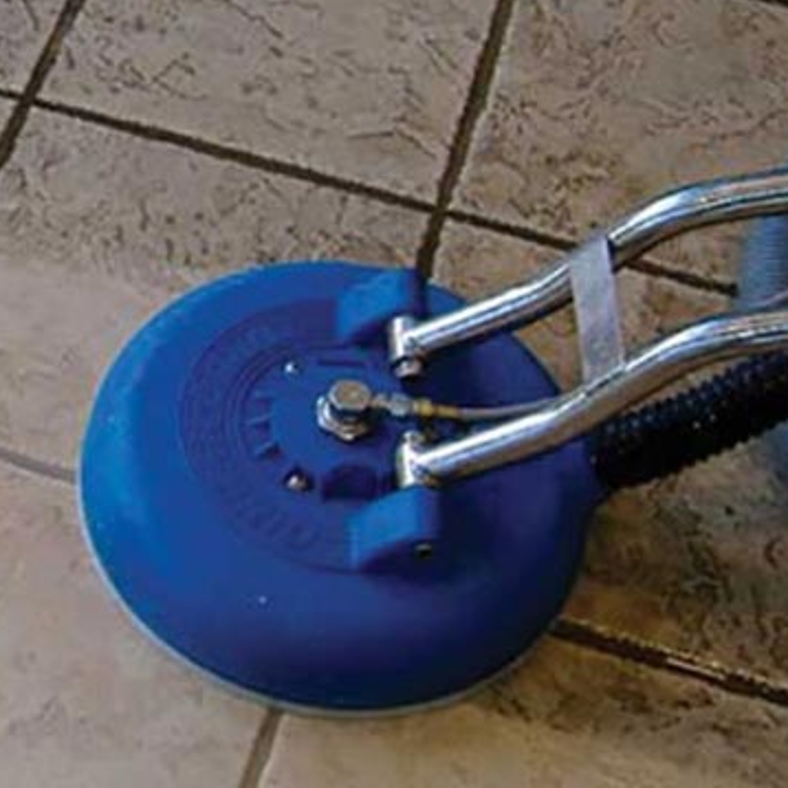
Input: the depth at the beige ceramic tile at (106, 271)? Round it.
Output: Approximately 2.2 m
Input: Is the breadth of the blue plastic housing at (315, 500) smaller than 0.62 m? (Y/N)
Output: Y
Input: Tell me the distance from the camera to the blue plastic housing at (315, 500). Round it.
Output: Approximately 2.0 m
